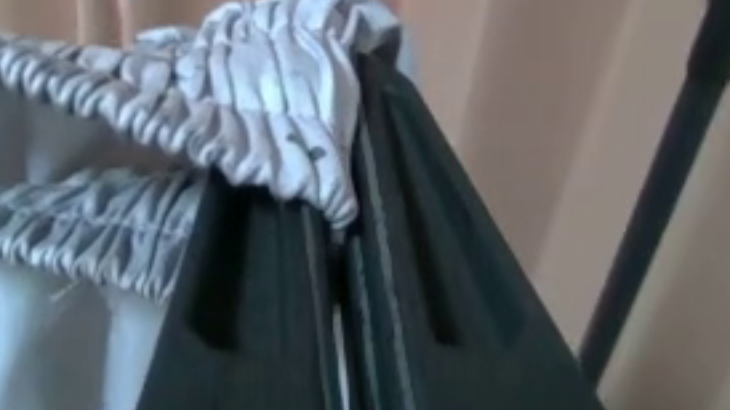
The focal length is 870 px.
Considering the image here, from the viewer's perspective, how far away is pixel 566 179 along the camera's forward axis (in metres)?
0.837

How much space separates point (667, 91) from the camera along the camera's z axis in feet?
2.419

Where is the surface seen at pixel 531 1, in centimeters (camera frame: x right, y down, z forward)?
(13.8, -17.1, 72.9)

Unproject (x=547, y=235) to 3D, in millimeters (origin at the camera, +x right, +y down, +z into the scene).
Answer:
(177, 28, 882)

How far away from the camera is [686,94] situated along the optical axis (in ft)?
1.753

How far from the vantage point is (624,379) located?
92.1 cm

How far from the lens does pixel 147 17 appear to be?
90.9 centimetres

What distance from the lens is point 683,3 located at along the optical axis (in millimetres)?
694

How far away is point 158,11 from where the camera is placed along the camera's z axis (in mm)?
906

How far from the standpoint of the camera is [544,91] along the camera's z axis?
2.586 feet

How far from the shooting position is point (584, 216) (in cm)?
84.6
